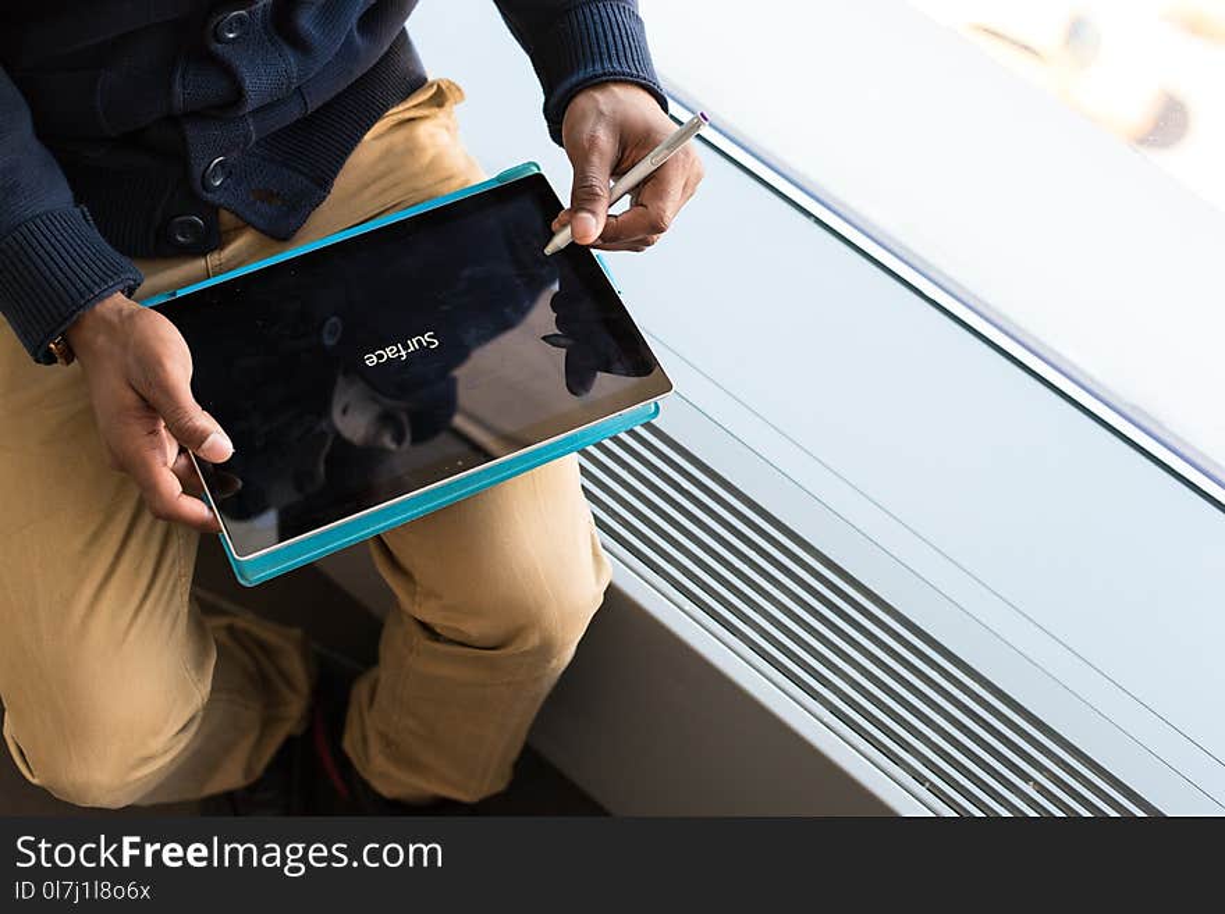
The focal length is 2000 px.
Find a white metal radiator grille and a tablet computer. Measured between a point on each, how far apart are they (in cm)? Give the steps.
White metal radiator grille: pixel (837, 639), depth ≈ 141.4 cm
Tablet computer: pixel (404, 370), depth ≈ 128.1 cm
Gap in the image plane ≈ 34.5 cm
Depth gap = 141.4 − 128.1 = 13.3 cm
Total distance = √(gap in the image plane² + depth gap²) = √(34.5² + 13.3²) = 37.0 cm
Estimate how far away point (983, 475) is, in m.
1.431
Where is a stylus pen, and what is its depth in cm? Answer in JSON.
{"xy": [639, 173], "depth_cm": 127.2}
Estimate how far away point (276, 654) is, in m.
1.633
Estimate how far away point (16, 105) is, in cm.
125.6
